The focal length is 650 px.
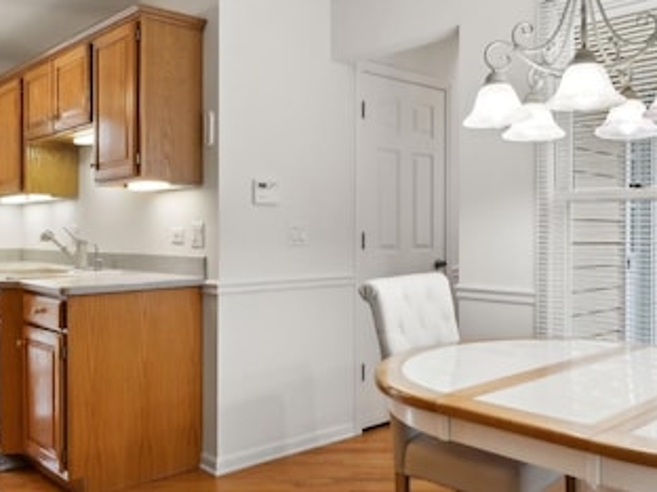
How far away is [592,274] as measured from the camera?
2484 millimetres

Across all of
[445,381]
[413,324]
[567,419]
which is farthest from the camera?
[413,324]

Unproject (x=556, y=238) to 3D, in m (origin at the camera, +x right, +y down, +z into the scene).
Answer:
(0.93, -0.03, 2.54)

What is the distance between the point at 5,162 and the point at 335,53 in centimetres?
238

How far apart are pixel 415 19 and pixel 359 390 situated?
2.02 metres

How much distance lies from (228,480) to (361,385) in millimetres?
943

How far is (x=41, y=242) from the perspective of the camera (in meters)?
5.22

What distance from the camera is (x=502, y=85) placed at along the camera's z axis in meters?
1.80

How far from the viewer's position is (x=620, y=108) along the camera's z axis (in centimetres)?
169

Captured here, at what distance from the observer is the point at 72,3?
3965 millimetres

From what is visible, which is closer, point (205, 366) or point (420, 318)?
point (420, 318)

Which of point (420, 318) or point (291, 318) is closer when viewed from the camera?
point (420, 318)

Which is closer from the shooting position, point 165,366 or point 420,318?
point 420,318

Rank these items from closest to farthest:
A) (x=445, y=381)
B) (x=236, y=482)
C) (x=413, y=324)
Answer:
(x=445, y=381), (x=413, y=324), (x=236, y=482)

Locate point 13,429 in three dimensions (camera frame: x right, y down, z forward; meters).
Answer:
(-1.46, 0.88, 3.39)

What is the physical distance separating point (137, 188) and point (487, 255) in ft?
6.47

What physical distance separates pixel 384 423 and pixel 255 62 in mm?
2162

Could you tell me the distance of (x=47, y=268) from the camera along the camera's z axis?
453cm

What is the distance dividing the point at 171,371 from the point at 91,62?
1.65 meters

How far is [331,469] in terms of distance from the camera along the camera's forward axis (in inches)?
125

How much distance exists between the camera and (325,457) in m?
3.37

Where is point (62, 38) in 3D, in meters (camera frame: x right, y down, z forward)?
(-1.74, -1.39, 4.68)

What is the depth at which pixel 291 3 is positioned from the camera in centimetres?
346
